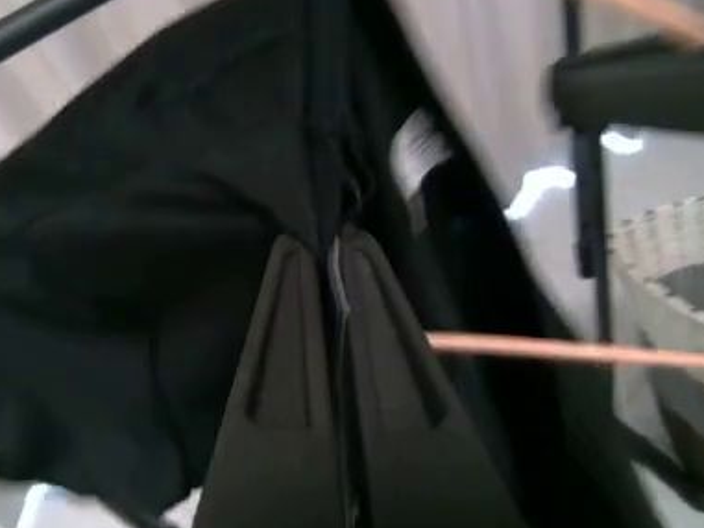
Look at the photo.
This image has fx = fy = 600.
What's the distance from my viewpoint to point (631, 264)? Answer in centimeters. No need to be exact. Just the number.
105
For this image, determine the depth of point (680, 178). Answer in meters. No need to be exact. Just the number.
1.67
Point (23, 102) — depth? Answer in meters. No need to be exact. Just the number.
0.97
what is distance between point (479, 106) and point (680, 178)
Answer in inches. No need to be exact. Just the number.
23
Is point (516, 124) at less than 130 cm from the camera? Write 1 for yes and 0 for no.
0
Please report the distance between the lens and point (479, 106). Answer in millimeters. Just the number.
1530
